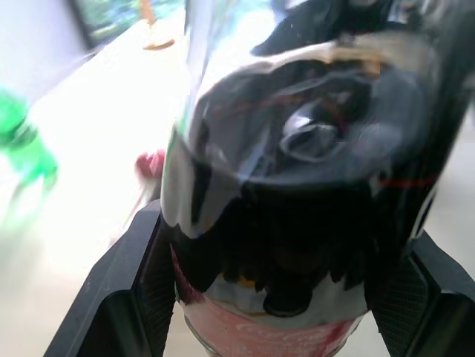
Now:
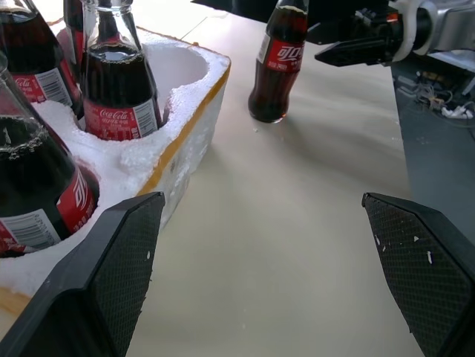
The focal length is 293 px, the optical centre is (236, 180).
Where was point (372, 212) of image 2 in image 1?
on the gripper
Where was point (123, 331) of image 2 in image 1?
on the gripper
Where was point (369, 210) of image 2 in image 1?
on the gripper
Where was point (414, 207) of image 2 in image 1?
on the gripper
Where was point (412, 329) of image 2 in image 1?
on the gripper
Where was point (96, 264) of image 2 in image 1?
on the gripper
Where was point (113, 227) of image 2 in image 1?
on the gripper
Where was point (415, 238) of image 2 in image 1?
on the gripper
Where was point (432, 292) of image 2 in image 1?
on the gripper
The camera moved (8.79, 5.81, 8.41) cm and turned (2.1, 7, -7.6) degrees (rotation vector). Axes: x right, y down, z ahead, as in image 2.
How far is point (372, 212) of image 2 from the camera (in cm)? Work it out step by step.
In image 1: it moves with the camera, so can't triangulate
Depth ≈ 9.8 cm
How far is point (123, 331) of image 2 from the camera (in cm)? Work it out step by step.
In image 1: it moves with the camera, so can't triangulate
Depth ≈ 6.8 cm
